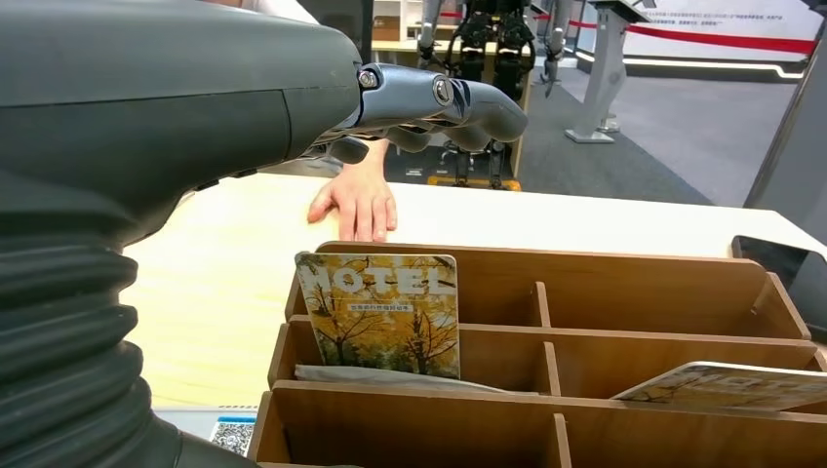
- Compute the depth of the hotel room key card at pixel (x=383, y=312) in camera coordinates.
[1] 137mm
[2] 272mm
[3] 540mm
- [1]
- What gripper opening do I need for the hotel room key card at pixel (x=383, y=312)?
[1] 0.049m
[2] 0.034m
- [1]
